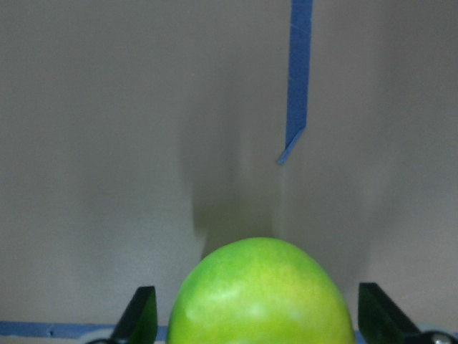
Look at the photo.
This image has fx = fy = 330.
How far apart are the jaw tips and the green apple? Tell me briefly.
Around 2.8 cm, I'd say.

